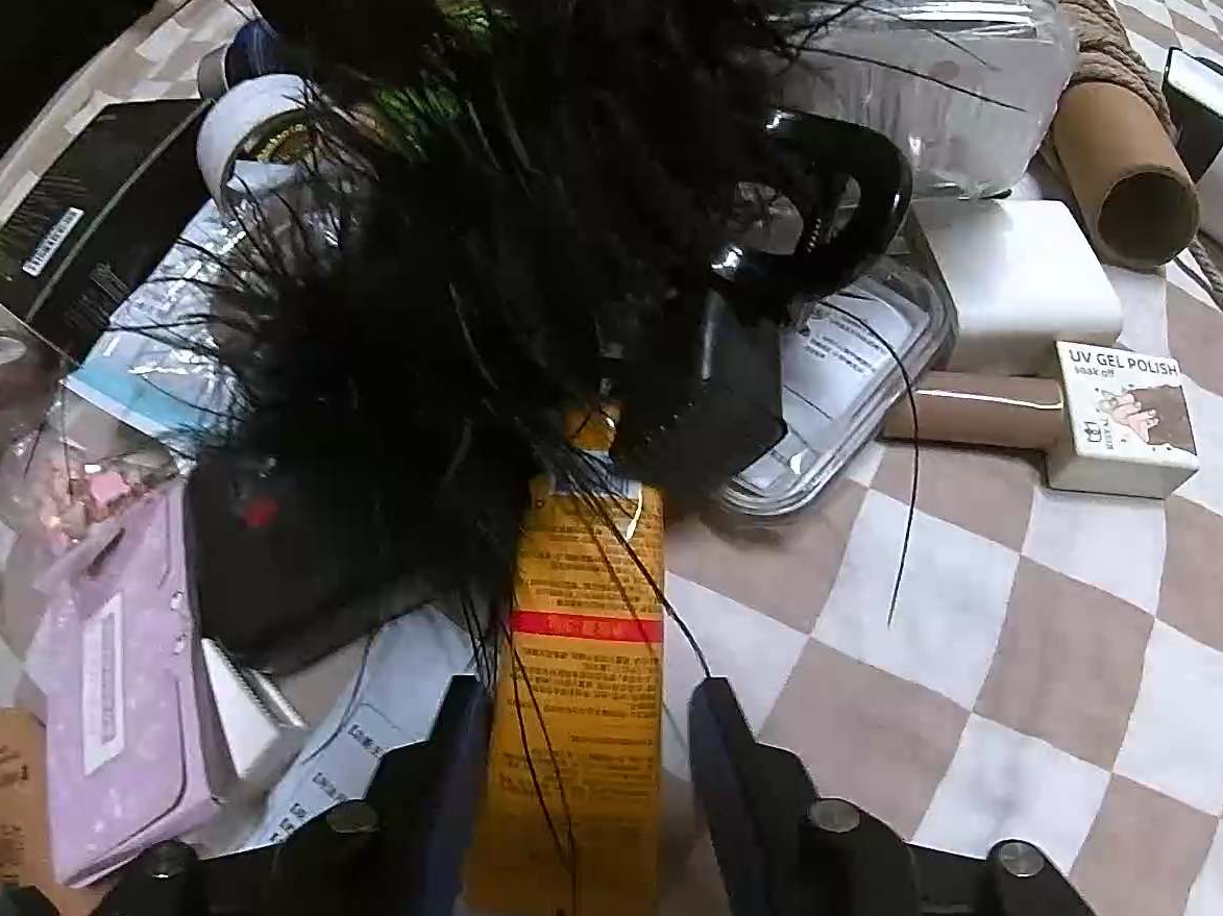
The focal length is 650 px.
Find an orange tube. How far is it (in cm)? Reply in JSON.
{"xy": [586, 648], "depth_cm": 11.3}
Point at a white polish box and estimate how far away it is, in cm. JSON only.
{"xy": [1127, 419], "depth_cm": 10.8}
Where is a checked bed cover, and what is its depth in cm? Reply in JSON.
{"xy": [1054, 648], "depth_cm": 11.0}
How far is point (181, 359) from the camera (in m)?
0.14
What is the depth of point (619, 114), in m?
0.08
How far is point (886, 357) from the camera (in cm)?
12.3
